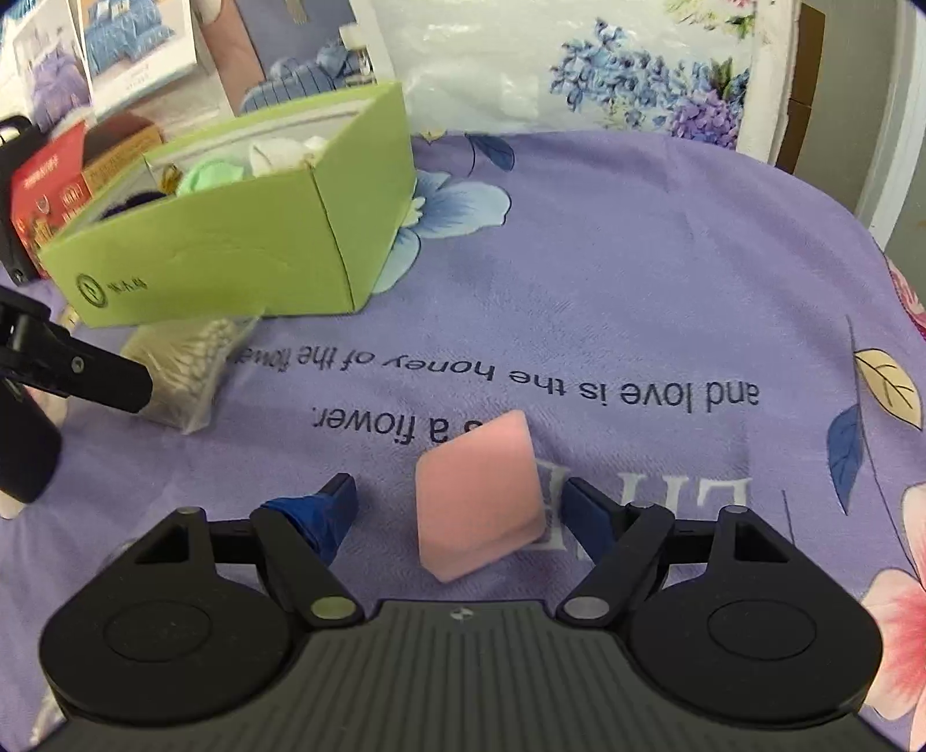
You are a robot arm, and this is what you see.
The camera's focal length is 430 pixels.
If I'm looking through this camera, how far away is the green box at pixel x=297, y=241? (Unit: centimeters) 19.0 cm
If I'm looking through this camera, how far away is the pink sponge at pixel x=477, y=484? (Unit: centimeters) 12.4 cm
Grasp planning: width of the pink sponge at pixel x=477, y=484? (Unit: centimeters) 3.8 cm
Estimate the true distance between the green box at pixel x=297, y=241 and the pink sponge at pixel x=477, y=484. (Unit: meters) 0.145 m
